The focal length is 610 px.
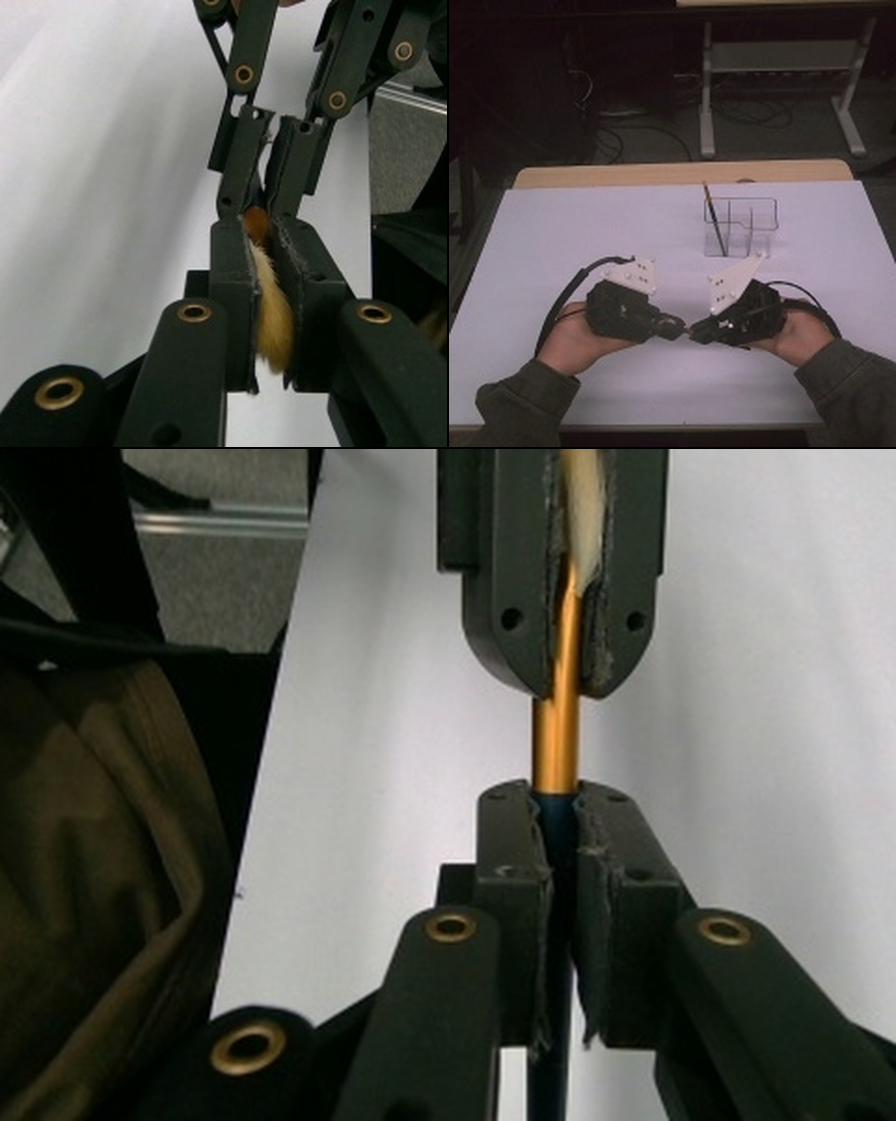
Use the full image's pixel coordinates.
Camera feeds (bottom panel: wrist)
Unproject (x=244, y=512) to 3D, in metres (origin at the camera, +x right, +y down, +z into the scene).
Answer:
(-0.379, -0.513, 1.166)

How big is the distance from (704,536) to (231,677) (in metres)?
0.273

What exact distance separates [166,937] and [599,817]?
0.746ft

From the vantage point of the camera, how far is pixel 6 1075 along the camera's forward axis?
230 millimetres

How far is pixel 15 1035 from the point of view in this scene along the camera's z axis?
0.746 feet

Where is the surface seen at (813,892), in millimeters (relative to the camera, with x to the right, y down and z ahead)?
(126, 37, 201)

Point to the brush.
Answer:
(558, 716)

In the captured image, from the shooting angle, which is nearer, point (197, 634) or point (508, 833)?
point (508, 833)

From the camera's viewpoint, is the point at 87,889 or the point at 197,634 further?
the point at 197,634

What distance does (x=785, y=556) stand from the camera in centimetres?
27.4

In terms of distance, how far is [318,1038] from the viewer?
6.2 cm

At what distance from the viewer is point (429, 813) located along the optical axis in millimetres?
218

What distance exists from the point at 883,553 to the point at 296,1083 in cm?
34.1

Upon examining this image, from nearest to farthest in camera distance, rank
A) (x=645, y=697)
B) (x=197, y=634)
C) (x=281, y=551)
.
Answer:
(x=645, y=697), (x=197, y=634), (x=281, y=551)

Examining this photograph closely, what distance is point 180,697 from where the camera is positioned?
0.349m

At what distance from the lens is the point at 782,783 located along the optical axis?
220 millimetres

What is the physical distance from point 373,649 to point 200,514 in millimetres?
1098

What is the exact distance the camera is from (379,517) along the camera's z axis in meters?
0.287
